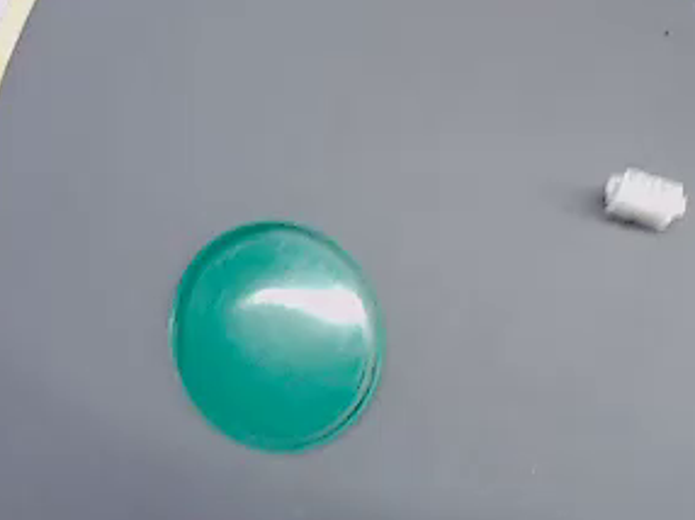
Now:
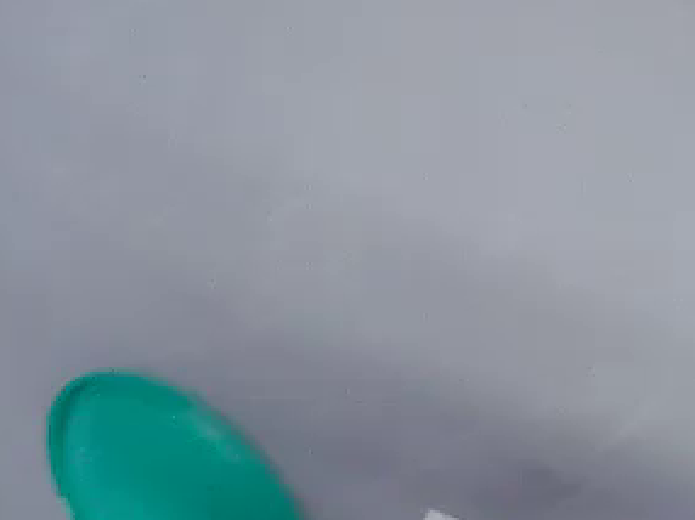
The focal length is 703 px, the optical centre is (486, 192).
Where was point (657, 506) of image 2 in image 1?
[601, 241]
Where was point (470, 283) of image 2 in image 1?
[475, 123]
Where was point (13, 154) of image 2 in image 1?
[160, 100]
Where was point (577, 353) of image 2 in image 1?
[535, 153]
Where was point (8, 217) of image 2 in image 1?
[154, 140]
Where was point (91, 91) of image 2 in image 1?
[233, 55]
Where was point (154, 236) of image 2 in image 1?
[287, 127]
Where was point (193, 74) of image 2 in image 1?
[309, 41]
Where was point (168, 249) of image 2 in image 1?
[298, 131]
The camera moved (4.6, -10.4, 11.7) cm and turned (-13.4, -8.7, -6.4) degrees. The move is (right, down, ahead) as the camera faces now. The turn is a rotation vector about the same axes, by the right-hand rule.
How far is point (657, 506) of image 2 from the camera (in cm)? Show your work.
Match in image 1: (601, 241)
Lens distortion: too large to triangulate
Depth by eye ≈ 13.3 cm
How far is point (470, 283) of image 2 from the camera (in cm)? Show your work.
Match in image 1: (475, 123)
Lens distortion: small
Without the rotation = (475, 123) rotated by (13.4, 8.7, 6.4) degrees = (603, -46)
Parallax in y = -46 − 283 = -329 px
Pixels from centre = -46 − 192 = -238 px
Depth = (focal length × move down − pixels from centre × move ahead) / parallax = (703 × (-10.4) − (-238) × 11.7) / (-329) = (-7311.2 − (-2784.6)) / (-329) = -4526.6 / (-329) = 13.8 cm
